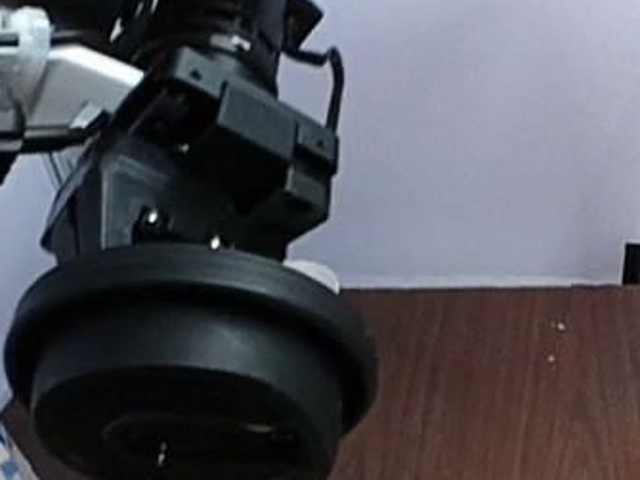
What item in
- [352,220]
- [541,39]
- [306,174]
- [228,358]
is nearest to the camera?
[228,358]

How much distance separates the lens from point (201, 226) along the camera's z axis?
0.19 meters

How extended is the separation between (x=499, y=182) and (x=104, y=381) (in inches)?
25.21

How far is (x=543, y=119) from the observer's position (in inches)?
25.53

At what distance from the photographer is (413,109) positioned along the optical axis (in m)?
0.69

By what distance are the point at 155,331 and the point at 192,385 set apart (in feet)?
0.04

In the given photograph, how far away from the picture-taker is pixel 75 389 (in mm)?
118

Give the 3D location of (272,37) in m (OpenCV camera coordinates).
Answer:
(-0.019, -0.079, 0.243)

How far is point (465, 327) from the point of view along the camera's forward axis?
0.64 m

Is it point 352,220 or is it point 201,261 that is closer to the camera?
point 201,261

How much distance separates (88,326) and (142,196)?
0.07 meters

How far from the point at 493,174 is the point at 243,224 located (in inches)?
21.53

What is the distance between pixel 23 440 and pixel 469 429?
0.46 metres

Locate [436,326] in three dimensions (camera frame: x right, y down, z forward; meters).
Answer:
(0.120, 0.088, 0.652)

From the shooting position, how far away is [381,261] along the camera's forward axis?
2.608 feet

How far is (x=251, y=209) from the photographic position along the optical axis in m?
0.20

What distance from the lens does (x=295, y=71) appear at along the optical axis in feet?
2.28

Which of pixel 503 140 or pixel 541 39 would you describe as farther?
pixel 503 140

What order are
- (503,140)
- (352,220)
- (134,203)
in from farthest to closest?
(352,220) → (503,140) → (134,203)

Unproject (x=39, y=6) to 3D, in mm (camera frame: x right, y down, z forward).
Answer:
(-111, -93, 228)

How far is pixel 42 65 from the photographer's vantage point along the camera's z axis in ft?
0.61

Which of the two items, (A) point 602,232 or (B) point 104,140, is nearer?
(B) point 104,140

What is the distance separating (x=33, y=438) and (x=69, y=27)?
1.705 ft
